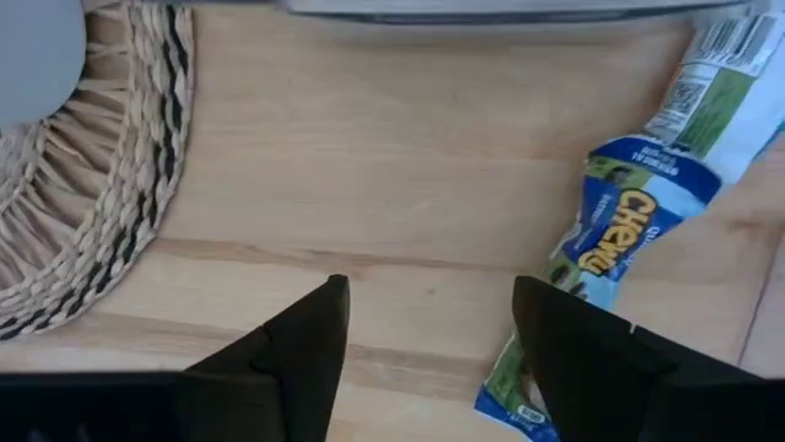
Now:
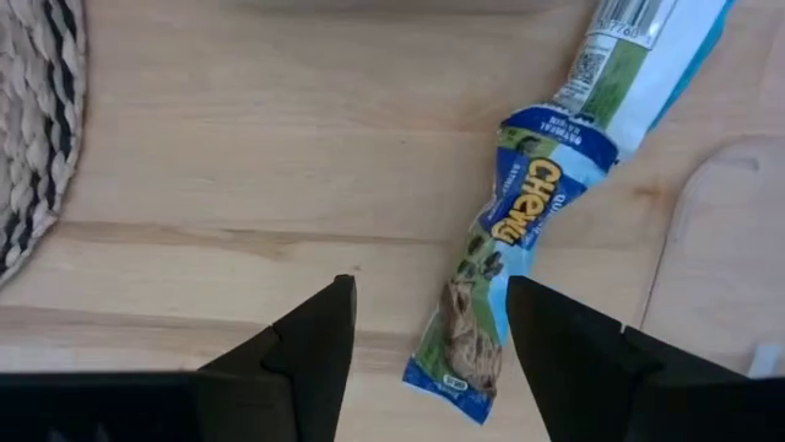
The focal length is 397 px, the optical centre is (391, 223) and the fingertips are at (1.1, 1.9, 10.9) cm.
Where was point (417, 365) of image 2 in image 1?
[489, 393]
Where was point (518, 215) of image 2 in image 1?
[607, 246]
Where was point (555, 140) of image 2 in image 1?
[648, 171]
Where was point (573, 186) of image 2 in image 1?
[668, 217]
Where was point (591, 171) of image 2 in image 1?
[689, 202]
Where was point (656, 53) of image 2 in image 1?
[764, 81]
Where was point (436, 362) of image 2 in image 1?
[511, 391]
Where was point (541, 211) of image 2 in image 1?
[633, 243]
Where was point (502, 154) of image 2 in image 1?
[590, 183]
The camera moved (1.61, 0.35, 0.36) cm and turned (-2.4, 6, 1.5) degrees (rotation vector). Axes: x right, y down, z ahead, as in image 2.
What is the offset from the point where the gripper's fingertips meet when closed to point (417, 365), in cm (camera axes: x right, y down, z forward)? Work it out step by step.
In image 1: (489, 393)
Lens distortion: small
Corrected for the turn = (489, 393) rotated by (2.4, -6, -1.5) degrees = (449, 368)
Disparity in x = 449 - 417 = 32 px
Pixels from centre = 449 - 391 = 58 px
Depth = (focal length · move right - pixels from centre · move ahead) / disparity = (397 · 1.61 - 58 · 0.36) / 32 = (639.17 - 20.88) / 32 = 618.29 / 32 = 19.3 cm
Right of the camera = (x - centre x) · depth / focal length = (417 - 391) · 19.3 / 397 = 1.3 cm
Down from the camera = (y - centre y) · depth / focal length = (365 - 223) · 19.3 / 397 = 6.9 cm
Offset = (right, down, depth) - fingertips = (1.3, 6.9, 19.3) - (1.1, 1.9, 10.9) = (0.2, 5.0, 8.4) cm
Between the fingers? no
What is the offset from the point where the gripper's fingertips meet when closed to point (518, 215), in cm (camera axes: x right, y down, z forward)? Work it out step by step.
In image 1: (607, 246)
Lens distortion: small
Corrected for the turn = (607, 246) rotated by (2.4, -6, -1.5) degrees = (556, 224)
Disparity in x = 556 - 518 = 38 px
Pixels from centre = 556 - 391 = 165 px
Depth = (focal length · move right - pixels from centre · move ahead) / disparity = (397 · 1.61 - 165 · 0.36) / 38 = (639.17 - 59.4) / 38 = 579.77 / 38 = 15.3 cm
Right of the camera = (x - centre x) · depth / focal length = (518 - 391) · 15.3 / 397 = 4.9 cm
Down from the camera = (y - centre y) · depth / focal length = (215 - 223) · 15.3 / 397 = -0.3 cm
Offset = (right, down, depth) - fingertips = (4.9, -0.3, 15.3) - (1.1, 1.9, 10.9) = (3.8, -2.2, 4.4) cm
Between the fingers? no
